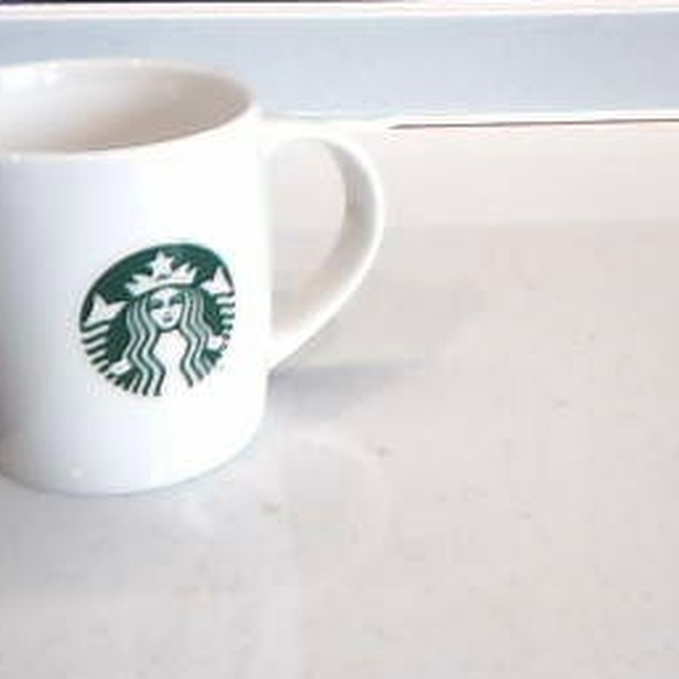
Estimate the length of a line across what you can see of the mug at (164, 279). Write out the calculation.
True size ≈ 11.5 cm
Edges: (109, 59), (211, 466)
Apparent size = √((211 − 109)² + (466 − 59)²) = 420 px
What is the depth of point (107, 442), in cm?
29.7
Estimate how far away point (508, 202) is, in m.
0.499
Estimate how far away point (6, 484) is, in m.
0.310
